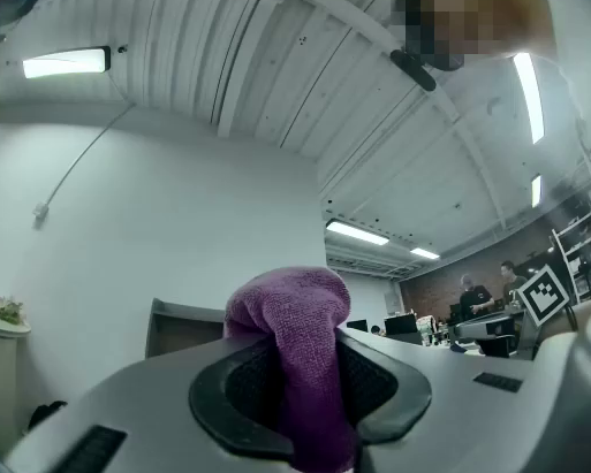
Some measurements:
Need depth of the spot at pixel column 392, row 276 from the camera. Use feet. 15.9 ft
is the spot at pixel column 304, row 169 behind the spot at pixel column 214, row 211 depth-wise yes
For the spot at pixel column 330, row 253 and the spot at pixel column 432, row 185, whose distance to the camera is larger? the spot at pixel column 330, row 253
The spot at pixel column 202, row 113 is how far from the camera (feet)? 4.7 ft
